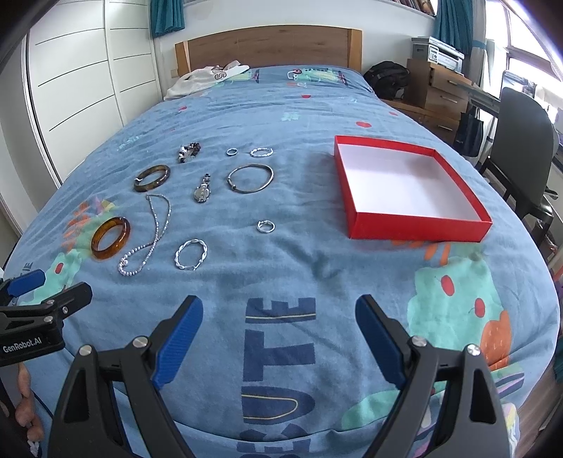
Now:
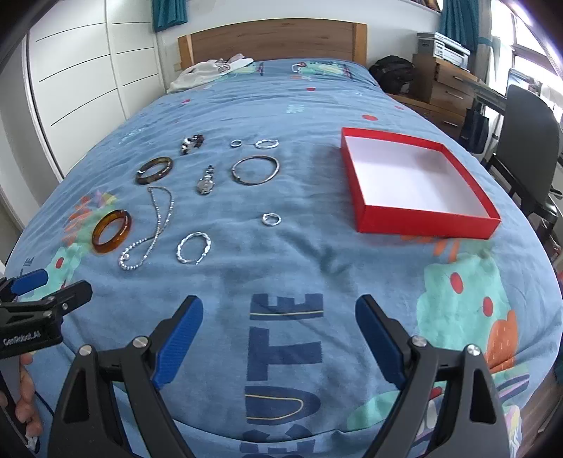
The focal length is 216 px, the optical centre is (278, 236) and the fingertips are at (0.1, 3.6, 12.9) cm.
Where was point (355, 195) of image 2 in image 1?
[347, 202]
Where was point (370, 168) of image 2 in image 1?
[363, 175]
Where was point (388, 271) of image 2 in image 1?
[379, 275]
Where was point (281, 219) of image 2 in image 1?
[275, 226]
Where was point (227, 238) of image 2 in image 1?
[223, 244]
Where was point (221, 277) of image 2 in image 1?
[217, 282]
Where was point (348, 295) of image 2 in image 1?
[340, 298]
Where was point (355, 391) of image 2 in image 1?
[348, 391]
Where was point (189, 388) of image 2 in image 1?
[188, 388]
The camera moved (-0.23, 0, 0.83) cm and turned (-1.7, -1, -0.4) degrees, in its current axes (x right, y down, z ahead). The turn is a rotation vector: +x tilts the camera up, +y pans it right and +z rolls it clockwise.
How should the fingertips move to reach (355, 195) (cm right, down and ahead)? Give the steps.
Match in image 1: (347, 202)
Lens distortion: small
Without the rotation = (347, 202) rotated by (1.7, 1, 0.4) degrees = (352, 196)
Shift in x = 352 - 355 = -3 px, too small to triangulate
Estimated depth ~ 22.8 cm
Right of the camera ~ 8.6 cm
Down from the camera ~ -4.6 cm
From the fingertips = (right, down, depth) - fingertips = (8.6, -4.6, 22.8) - (0.1, 3.6, 12.9) = (8.5, -8.2, 9.9) cm
If I closed now, would that point be between the fingertips? no
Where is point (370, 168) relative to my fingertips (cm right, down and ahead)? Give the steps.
Match in image 1: (363, 175)
Lens distortion: too large to triangulate
Estimated depth ~ 29.6 cm
Right of the camera ~ 14.0 cm
Down from the camera ~ -10.4 cm
From the fingertips = (right, down, depth) - fingertips = (14.0, -10.4, 29.6) - (0.1, 3.6, 12.9) = (13.9, -14.0, 16.7) cm
If I closed now, would that point be between the fingertips? no
